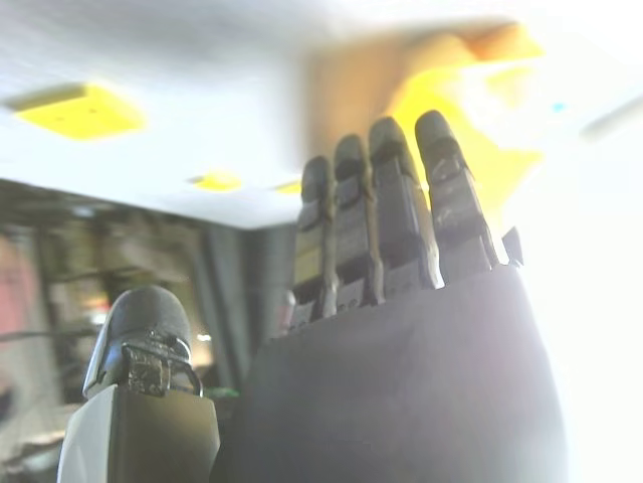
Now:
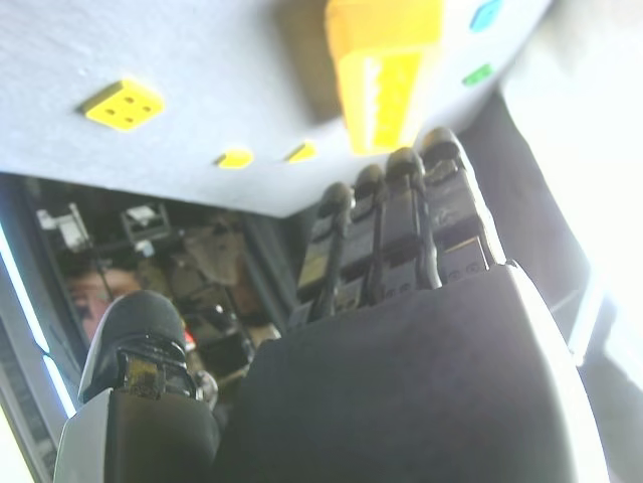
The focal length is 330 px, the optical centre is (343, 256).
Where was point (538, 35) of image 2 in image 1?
[563, 136]
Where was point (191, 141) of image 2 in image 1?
[167, 159]
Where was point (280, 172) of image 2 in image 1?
[264, 197]
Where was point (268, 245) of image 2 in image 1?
[224, 249]
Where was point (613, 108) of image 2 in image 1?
[615, 232]
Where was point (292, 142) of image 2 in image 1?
[289, 176]
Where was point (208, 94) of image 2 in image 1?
[207, 121]
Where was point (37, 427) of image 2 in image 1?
out of view
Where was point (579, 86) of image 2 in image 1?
[588, 198]
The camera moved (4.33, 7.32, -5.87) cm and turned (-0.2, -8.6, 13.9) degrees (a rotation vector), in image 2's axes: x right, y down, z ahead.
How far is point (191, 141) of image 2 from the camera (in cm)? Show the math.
In image 1: (167, 159)
Lens distortion: small
Corrected for the turn = (167, 159) rotated by (0.2, 8.6, -13.9) degrees = (209, 201)
Disparity in y = 201 - 141 = 60 px
Pixels from centre = 201 - 256 = -55 px
Depth = (focal length × move down - pixels from centre × move ahead) / disparity = (330 × 7.32 - (-55) × (-5.87)) / 60 = (2415.6 - 322.85) / 60 = 2092.75 / 60 = 34.9 cm
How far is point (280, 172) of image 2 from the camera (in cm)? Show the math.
In image 1: (264, 197)
Lens distortion: small
Corrected for the turn = (264, 197) rotated by (0.2, 8.6, -13.9) degrees = (303, 212)
Disparity in y = 212 - 172 = 40 px
Pixels from centre = 212 - 256 = -44 px
Depth = (focal length × move down - pixels from centre × move ahead) / disparity = (330 × 7.32 - (-44) × (-5.87)) / 40 = (2415.6 - 258.28) / 40 = 2157.32 / 40 = 53.9 cm
